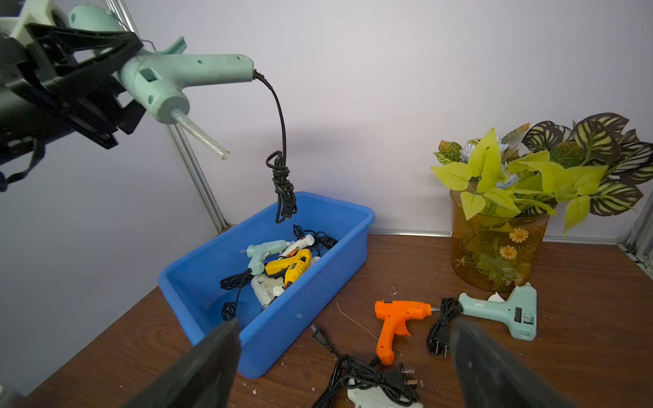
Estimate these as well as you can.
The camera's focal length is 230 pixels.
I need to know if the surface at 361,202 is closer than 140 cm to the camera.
yes
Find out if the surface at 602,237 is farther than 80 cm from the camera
no
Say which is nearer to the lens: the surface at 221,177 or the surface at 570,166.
surface at 570,166
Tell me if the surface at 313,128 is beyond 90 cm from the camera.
no
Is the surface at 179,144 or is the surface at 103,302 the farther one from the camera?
surface at 179,144
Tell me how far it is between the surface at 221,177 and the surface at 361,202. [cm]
50.8
